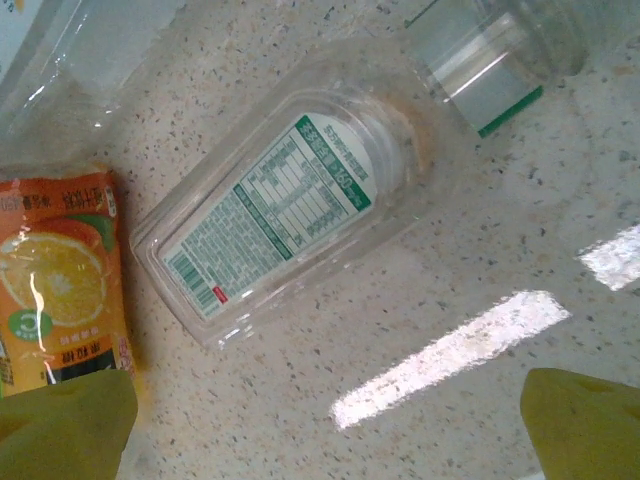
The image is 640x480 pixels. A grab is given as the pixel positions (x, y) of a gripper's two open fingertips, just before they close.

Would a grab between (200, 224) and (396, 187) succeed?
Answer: No

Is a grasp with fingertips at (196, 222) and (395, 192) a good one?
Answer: No

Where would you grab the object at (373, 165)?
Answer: [[230, 121], [347, 290]]

